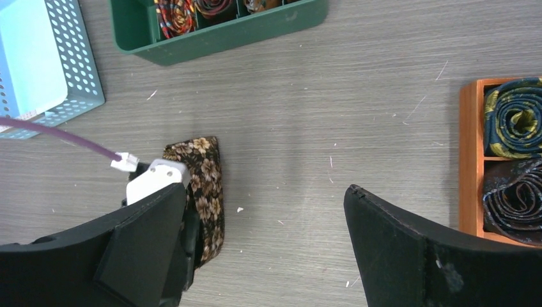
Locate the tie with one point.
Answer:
(208, 186)

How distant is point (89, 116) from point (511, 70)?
640 millimetres

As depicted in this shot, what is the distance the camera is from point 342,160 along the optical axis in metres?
0.39

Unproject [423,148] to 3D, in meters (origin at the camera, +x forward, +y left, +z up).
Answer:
(0.362, -0.205, 0.011)

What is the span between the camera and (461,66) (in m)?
0.35

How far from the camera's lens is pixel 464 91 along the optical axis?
1.105 ft

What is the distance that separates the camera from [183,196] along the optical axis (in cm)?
15.0

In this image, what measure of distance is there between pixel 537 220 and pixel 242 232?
35.4cm

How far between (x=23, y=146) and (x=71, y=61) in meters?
0.23

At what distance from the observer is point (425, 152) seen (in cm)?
36.1

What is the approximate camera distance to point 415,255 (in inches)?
3.10

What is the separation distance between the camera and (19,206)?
0.52m

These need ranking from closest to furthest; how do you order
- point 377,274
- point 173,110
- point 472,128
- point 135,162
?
point 377,274 < point 135,162 < point 472,128 < point 173,110

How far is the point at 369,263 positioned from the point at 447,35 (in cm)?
37.3

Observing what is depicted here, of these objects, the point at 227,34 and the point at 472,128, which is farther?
the point at 227,34

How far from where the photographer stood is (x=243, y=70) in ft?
1.39

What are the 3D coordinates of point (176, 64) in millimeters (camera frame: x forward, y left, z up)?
(450, 150, 151)

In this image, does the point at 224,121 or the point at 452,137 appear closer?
the point at 452,137
